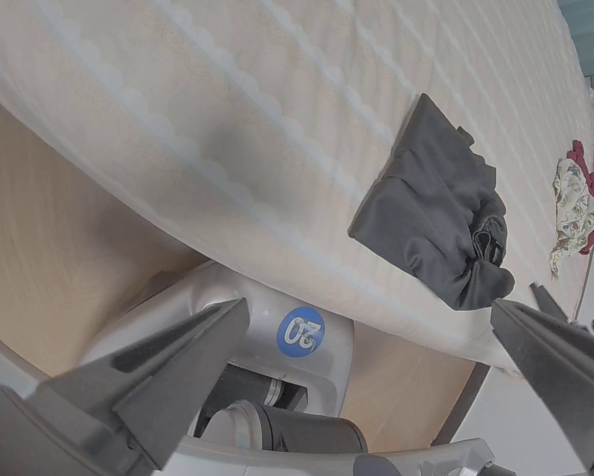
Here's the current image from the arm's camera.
i need the depth for the surface at (382, 393)
Use mm. A rough figure will do.
Approx. 1300 millimeters.
Where along the depth axis is the surface at (437, 248), counting from the camera in mm? A rough figure will do.
Approx. 320 millimeters.
What is the distance between the camera and the surface at (378, 282) in mm? A rough figure will do.
Approx. 311 millimeters.
What depth does the camera see the surface at (513, 123) at in mm? A rough figure will do.
Approx. 385 millimeters.
The surface at (341, 238) is how far from the camera in mm? A rough figure will do.
Approx. 278 millimeters.
Tell me the distance between the camera and the surface at (185, 24). Use mm. A rough figure will do.
Approx. 177 millimeters.
I want to know how far the surface at (543, 76) is from the camera. Use mm. A rough figure will do.
Approx. 433 millimeters.
